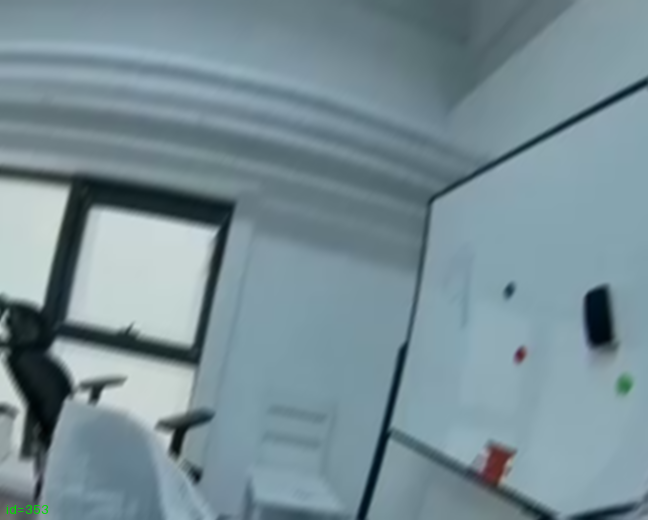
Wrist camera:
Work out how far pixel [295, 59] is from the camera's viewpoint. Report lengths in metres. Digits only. 2.00
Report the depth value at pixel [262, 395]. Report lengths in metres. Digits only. 1.73
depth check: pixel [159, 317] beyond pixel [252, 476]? yep
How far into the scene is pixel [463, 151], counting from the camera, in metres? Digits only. 1.70
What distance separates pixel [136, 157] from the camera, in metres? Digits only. 1.76
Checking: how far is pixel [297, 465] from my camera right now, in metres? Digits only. 1.70
